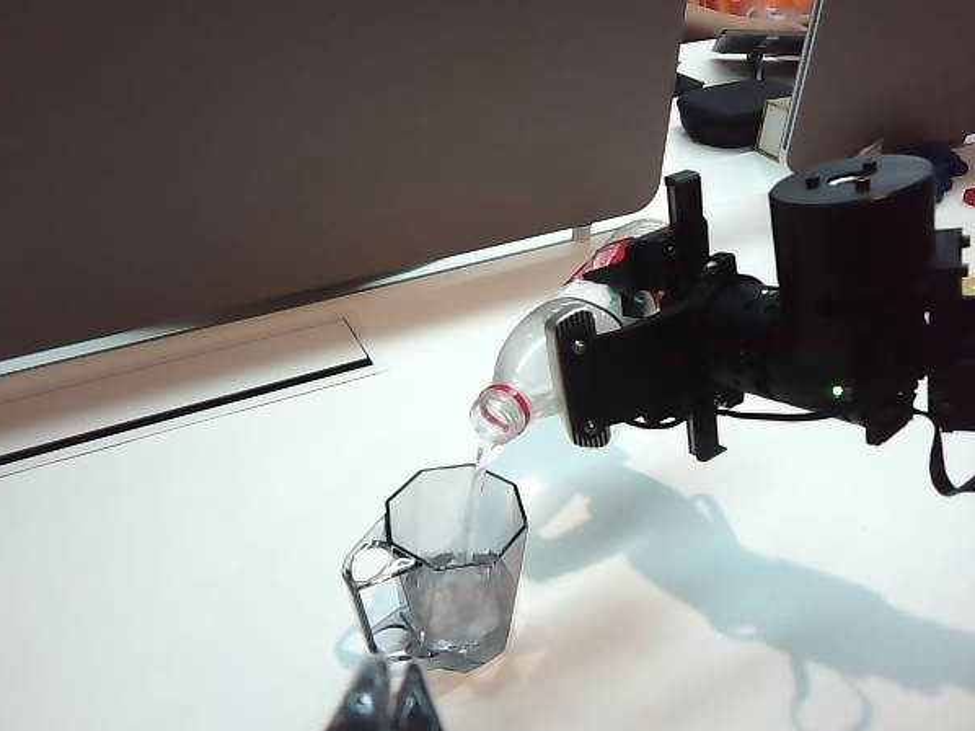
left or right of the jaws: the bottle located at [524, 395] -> Right
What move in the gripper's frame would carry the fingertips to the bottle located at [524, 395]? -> Right by 3.8 cm, down by 11.9 cm and forward by 29.2 cm
